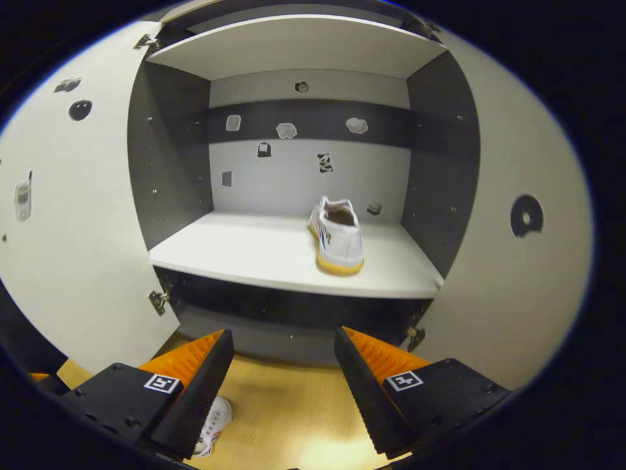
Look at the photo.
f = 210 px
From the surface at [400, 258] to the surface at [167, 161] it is 47.1 centimetres.
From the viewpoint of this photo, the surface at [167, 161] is 30.8 centimetres away.
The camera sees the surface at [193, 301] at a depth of 41.4 centimetres.
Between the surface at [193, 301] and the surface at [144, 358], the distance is 21.5 centimetres.
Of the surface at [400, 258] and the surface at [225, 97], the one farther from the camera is the surface at [225, 97].
